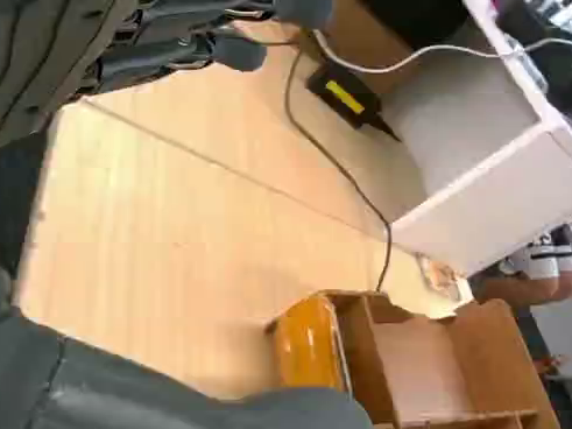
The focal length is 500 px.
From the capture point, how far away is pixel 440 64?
797 millimetres

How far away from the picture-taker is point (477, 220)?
2.018 ft

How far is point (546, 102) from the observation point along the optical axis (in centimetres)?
53.2

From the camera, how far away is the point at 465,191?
58.0 cm

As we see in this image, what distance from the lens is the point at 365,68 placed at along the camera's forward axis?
0.814m

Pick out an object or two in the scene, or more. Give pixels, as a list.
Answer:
- box (417, 393)

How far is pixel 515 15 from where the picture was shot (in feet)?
1.939
